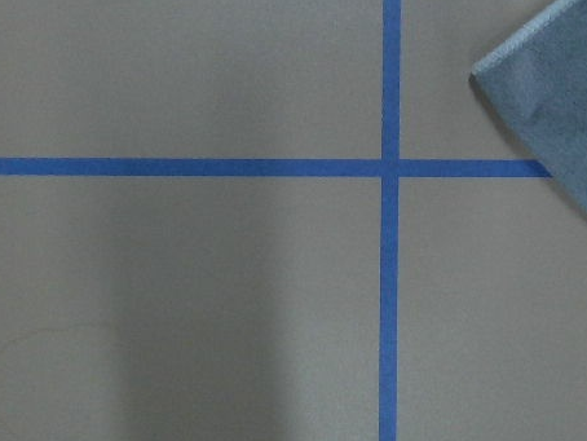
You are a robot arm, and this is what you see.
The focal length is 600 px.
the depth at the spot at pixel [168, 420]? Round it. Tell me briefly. 35 cm, roughly.
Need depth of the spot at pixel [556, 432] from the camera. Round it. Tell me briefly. It's roughly 33 cm from the lens.
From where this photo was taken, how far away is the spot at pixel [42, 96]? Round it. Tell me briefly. 35 cm from the camera.
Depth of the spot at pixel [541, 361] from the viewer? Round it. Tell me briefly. It's 33 cm away.
